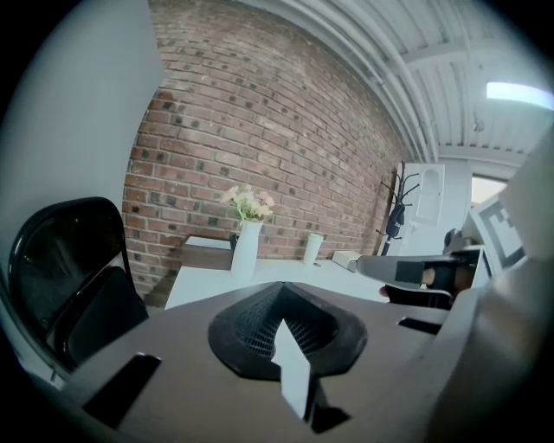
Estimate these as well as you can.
Work out how far the point at (286, 117) is from the point at (344, 143). Answer in cm. Digits only. Answer: 48.3
Work out how far the point at (201, 283) is from the point at (208, 232). Answer in cm. Digits only. Answer: 25.0
Work out how far the point at (227, 150) is from the point at (310, 319). Answer in cm. Digits only. Answer: 63.5
Please report the distance between the lens and the point at (208, 232). Answer in cm. Digits only. Answer: 56.4
Is the point at (204, 195) in front of the point at (344, 143), as seen from the camera? Answer: yes
